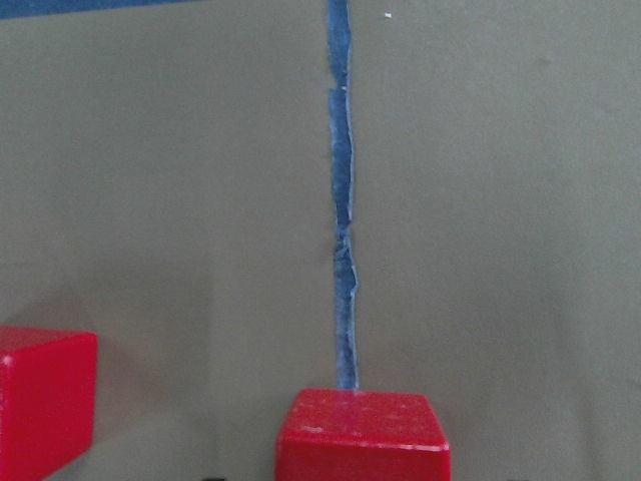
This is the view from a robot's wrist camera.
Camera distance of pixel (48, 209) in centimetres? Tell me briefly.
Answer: The depth is 20.0 centimeters.
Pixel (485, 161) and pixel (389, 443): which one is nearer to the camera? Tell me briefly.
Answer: Pixel (389, 443) is closer to the camera.
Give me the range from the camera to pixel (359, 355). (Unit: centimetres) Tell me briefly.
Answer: Approximately 18.3 centimeters.
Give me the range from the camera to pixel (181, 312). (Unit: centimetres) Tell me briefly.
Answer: Roughly 19.1 centimeters from the viewpoint.
